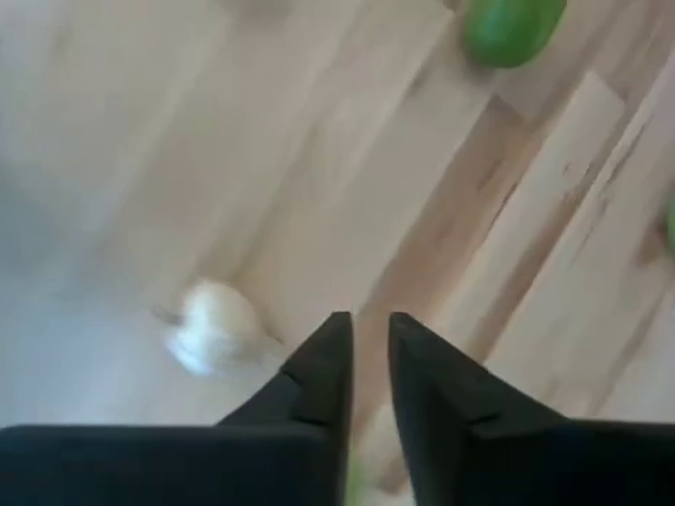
which way in the cam pic up or down so the jaws face the green fruit located at x=509, y=26
up

On which side, left or right, of the fingers is the green fruit located at x=509, y=26?
right

How far ahead, along the approach direction, is the green fruit located at x=509, y=26 from the gripper fingers?
approx. 14.6 centimeters

